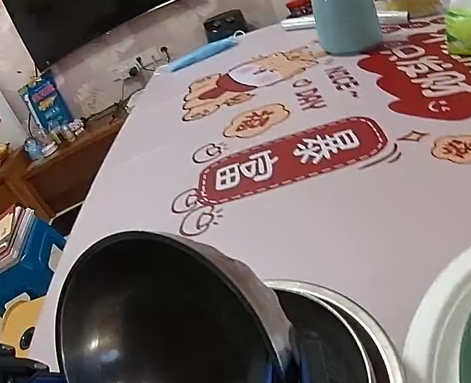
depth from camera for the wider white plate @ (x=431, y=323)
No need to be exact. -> Approximately 184 millimetres
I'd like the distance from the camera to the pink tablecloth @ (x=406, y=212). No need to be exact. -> Approximately 283 millimetres
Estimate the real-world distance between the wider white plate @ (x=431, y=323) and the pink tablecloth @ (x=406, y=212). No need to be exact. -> Approximately 118 millimetres
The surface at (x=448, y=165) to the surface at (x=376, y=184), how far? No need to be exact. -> Approximately 72 millimetres
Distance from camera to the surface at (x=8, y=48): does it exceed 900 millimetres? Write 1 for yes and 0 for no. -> 1
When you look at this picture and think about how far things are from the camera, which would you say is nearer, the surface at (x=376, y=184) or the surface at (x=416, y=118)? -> The surface at (x=376, y=184)
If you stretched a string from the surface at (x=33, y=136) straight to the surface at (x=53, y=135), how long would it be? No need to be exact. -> Approximately 252 millimetres
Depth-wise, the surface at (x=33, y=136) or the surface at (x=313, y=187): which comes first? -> The surface at (x=313, y=187)
